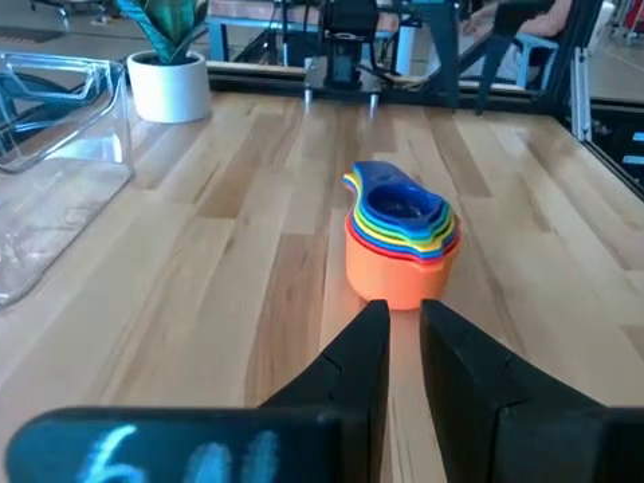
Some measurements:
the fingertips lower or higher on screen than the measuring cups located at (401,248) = lower
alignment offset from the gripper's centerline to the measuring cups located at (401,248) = right 1 cm; down 4 cm
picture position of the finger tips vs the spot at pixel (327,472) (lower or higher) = higher
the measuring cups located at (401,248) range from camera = 29 cm
